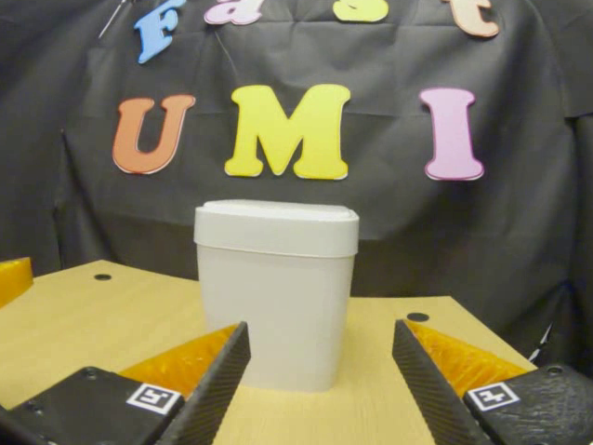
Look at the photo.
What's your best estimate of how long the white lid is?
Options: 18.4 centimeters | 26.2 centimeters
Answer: 18.4 centimeters
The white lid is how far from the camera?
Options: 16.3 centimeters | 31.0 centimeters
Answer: 31.0 centimeters
